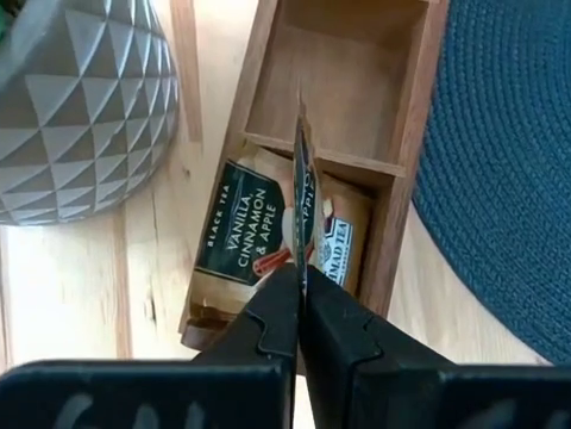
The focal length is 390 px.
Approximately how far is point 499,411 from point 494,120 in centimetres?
21.2

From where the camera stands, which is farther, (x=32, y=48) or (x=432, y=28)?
(x=432, y=28)

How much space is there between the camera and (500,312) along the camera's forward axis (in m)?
0.203

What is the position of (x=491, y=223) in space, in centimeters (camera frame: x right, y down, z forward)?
(10.9, 0.5, 20.8)

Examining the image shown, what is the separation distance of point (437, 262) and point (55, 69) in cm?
18.8

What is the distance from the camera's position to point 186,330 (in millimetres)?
136

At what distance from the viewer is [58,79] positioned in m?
0.094

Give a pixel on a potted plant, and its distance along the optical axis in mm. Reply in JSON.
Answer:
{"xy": [29, 95], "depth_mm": 88}

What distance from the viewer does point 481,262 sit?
0.676 feet

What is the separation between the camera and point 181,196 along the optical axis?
0.666 ft

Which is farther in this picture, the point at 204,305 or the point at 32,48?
the point at 204,305

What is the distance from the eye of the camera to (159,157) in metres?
0.190

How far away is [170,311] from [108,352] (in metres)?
0.038

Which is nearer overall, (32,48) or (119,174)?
(32,48)

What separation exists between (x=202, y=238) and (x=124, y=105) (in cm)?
5.4

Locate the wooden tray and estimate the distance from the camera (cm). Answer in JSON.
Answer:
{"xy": [408, 179], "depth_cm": 16.2}

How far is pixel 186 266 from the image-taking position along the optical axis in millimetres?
199

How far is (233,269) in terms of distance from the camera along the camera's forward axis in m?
0.143

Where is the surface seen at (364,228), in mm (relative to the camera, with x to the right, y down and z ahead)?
(35, 6, 173)
